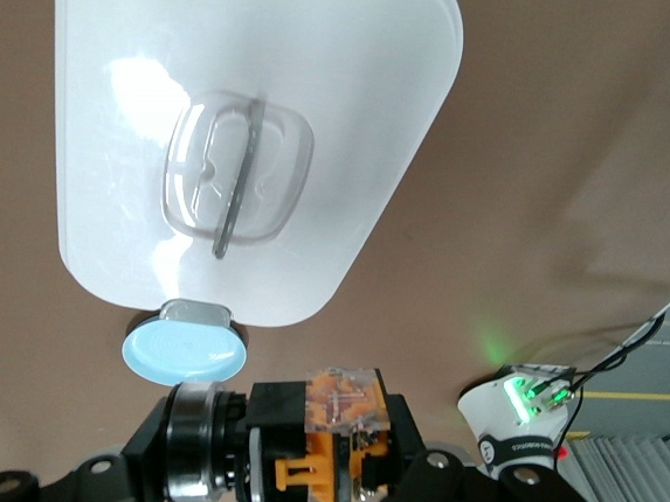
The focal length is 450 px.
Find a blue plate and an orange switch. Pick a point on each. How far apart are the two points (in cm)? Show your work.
Blue plate: at (186, 348), depth ~ 71.0 cm
Orange switch: at (338, 432), depth ~ 12.0 cm
Difference in the image plane ~ 23.0 cm
Depth difference = 71.0 - 12.0 = 59.0 cm
Straight-line distance = sqrt(difference in the image plane**2 + depth difference**2) = sqrt(23.0**2 + 59.0**2) = 63.3 cm
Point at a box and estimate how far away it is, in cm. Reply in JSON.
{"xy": [250, 141], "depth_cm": 30.5}
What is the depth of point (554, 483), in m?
0.10
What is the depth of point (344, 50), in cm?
26.9
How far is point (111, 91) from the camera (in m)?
0.27
